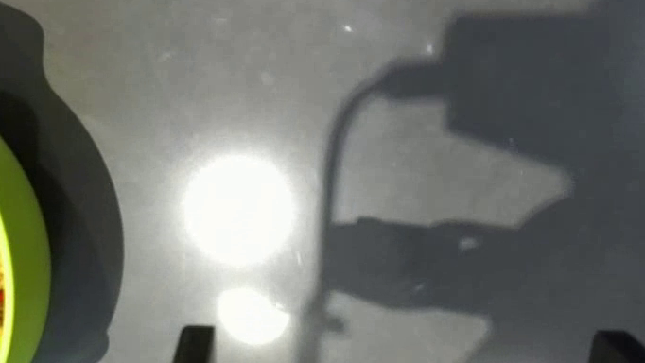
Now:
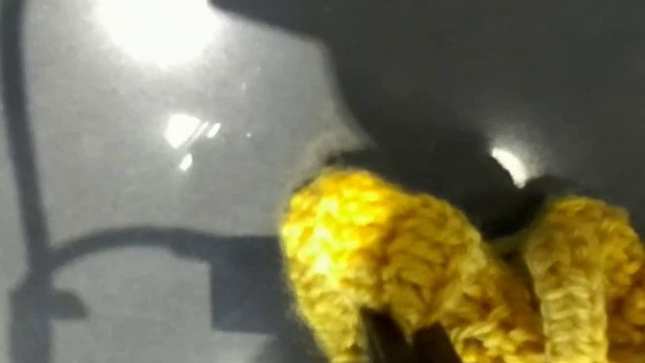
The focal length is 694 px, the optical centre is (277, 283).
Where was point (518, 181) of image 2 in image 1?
out of view
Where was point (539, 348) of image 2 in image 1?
out of view
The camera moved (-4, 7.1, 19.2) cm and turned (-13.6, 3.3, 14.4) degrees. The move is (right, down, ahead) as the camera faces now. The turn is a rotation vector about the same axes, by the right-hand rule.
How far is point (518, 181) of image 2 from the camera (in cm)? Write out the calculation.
Match in image 1: out of view, so can't triangulate
Depth ~ 17.9 cm
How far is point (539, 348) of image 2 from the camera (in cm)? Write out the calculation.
Match in image 1: out of view, so can't triangulate
Depth ~ 15.8 cm
